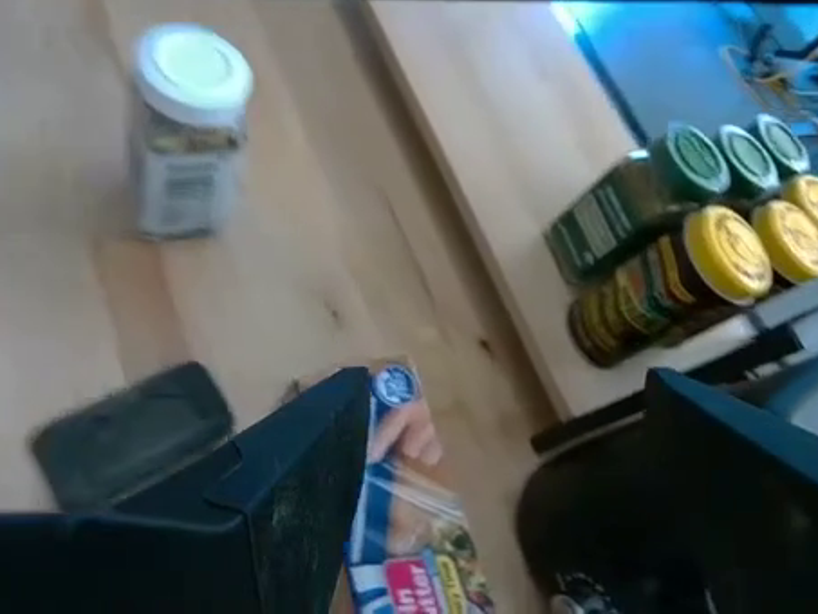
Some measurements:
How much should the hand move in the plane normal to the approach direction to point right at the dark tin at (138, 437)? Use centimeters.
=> left by 11.6 cm, down by 5.8 cm
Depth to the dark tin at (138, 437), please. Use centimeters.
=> around 19.3 cm
